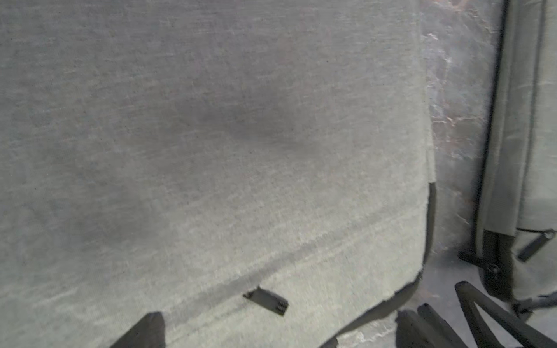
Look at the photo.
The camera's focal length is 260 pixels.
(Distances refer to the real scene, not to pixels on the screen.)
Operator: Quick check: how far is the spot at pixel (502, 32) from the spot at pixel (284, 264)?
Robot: 12.0 inches.
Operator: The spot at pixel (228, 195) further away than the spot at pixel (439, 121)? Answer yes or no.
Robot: No.
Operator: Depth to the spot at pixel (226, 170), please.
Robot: 5.1 inches.
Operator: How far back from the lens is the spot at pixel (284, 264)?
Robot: 6.0 inches.
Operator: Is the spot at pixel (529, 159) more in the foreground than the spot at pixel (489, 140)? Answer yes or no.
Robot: Yes.
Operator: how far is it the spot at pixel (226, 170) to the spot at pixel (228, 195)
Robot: 0.5 inches.
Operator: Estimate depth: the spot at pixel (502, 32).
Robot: 10.4 inches.
